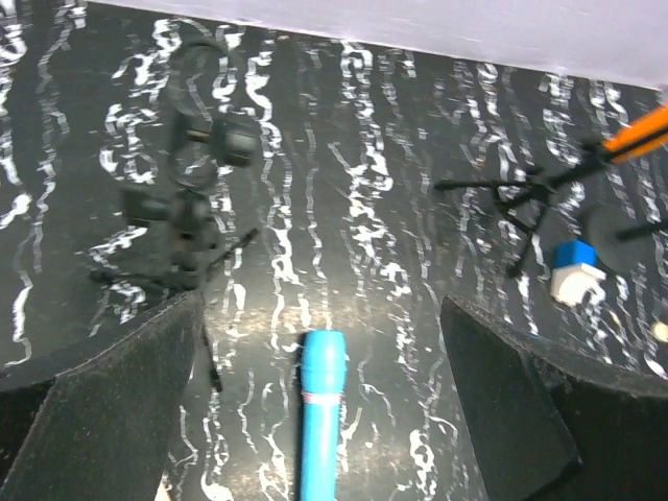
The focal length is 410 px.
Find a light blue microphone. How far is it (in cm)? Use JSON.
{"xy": [321, 418], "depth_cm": 39.2}
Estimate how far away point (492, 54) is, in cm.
60.8
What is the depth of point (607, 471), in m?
0.065
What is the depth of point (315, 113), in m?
0.507
